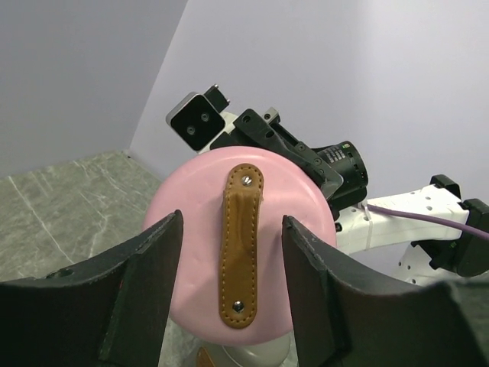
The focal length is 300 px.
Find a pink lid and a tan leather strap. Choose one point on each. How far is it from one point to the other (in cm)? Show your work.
Pink lid: at (192, 190), depth ≈ 15.4 cm
Tan leather strap: at (238, 282), depth ≈ 14.2 cm
Gap across the image ≈ 4.9 cm
Depth gap = 15.4 − 14.2 = 1.2 cm
Distance = √(gap across the image² + depth gap²) = √(4.9² + 1.2²) = 5.0 cm
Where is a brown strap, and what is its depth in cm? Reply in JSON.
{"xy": [201, 355], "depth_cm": 41.1}
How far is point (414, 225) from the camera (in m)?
0.377
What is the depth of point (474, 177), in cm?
67.4
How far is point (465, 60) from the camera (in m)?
0.615
